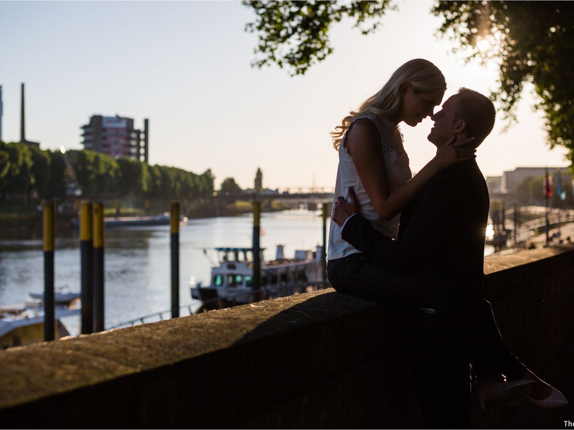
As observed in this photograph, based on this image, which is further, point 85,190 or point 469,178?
point 85,190

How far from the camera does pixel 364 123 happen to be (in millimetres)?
2065

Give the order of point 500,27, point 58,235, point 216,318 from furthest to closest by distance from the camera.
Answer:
1. point 58,235
2. point 500,27
3. point 216,318

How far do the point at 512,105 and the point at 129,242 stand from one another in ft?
153

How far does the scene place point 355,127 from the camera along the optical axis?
6.83 feet

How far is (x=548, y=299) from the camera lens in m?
3.94

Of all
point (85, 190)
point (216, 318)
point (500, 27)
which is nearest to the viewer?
point (216, 318)

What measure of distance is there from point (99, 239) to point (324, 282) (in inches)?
386

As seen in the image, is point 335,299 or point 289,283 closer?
point 335,299

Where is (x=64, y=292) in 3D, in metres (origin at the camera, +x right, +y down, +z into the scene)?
(-9.23, 3.23, 27.15)

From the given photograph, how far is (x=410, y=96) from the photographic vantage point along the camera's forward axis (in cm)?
212

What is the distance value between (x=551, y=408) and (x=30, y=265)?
126 ft

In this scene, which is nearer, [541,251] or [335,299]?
[335,299]

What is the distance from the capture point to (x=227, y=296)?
27.3 meters

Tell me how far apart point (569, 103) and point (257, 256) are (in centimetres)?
1420

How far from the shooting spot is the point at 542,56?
10528 mm

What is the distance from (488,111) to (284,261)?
3021 centimetres

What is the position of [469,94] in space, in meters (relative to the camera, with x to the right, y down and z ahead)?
(0.55, -0.36, 1.97)

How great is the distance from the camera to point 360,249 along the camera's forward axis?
2.06 metres

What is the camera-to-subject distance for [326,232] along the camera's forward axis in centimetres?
3569

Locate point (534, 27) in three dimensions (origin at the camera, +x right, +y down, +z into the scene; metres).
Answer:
(3.54, -2.69, 9.29)

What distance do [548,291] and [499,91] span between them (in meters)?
8.52

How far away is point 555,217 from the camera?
79.2 meters
